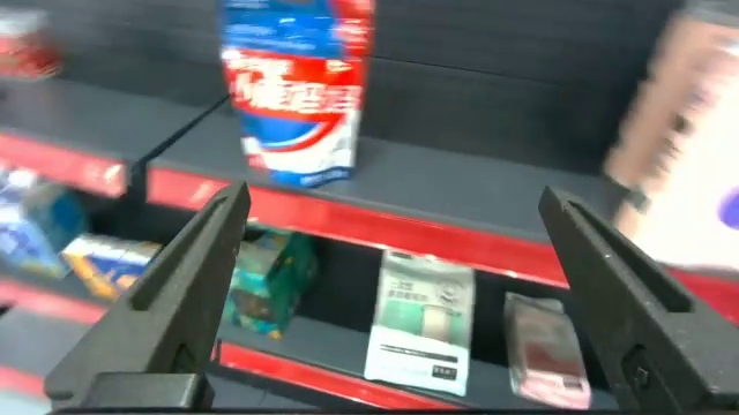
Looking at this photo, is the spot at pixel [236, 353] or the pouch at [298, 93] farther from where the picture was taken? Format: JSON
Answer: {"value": "spot at pixel [236, 353]"}
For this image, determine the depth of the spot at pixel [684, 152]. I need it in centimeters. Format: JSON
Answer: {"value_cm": 30.5}
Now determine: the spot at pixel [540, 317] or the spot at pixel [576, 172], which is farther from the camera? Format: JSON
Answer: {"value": "spot at pixel [540, 317]"}
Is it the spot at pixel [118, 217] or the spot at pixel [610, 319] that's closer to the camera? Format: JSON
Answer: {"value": "spot at pixel [610, 319]"}
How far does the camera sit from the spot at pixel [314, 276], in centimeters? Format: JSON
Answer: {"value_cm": 79.6}
